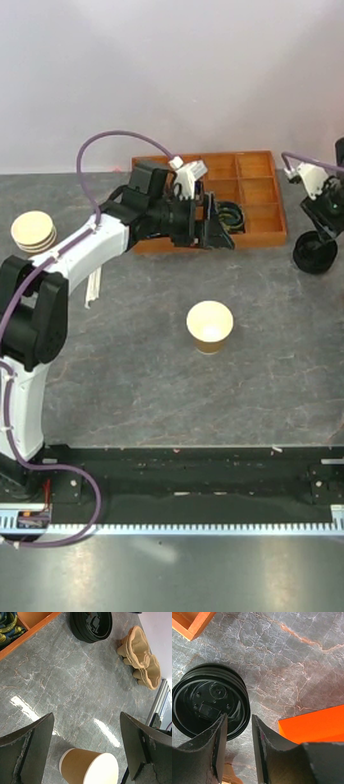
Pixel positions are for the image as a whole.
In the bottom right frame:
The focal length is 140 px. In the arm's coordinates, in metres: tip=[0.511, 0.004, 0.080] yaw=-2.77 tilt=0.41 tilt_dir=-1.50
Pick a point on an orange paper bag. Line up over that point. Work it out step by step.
Orange paper bag: pixel (320, 723)
Going straight down, the gripper lands at: (238, 711)
Gap right in the picture ≈ 0.129 m
Gap up in the picture ≈ -0.045 m
Picture right, in the arm's axes = (cos(yaw), sin(yaw)) = (cos(-2.77), sin(-2.77)) = (-0.932, -0.363)
Picture up, in the arm's axes = (-sin(yaw), cos(yaw)) = (0.363, -0.932)
Move = gap right × picture right + gap up × picture up = 0.129 × (-0.932, -0.363) + (-0.045) × (0.363, -0.932) = (-0.137, -0.005) m
Target = tip + move = (0.511, 0.004) + (-0.137, -0.005) = (0.374, -0.001) m
Length of the move = √((-0.137)² + (-0.005)²) = 0.137 m
Lined up already (within 0.02 m)? 0.137 ≥ 0.02, so no
